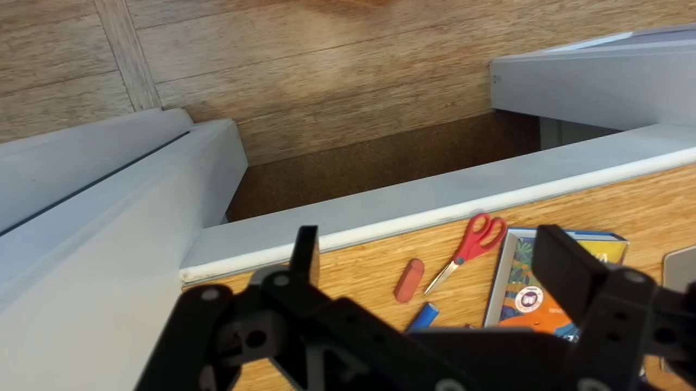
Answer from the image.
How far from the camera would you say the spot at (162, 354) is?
It's 8.7 cm away.
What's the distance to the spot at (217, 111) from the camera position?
The camera is 113.1 cm from the spot at (217, 111).
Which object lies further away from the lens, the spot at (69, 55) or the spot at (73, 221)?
Probably the spot at (69, 55).
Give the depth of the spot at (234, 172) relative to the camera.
Roughly 95.9 cm.
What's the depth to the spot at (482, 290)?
Estimated at 52.5 cm.
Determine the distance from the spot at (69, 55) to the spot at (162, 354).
~123.3 cm
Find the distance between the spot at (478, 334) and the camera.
Depth: 9.5 cm.
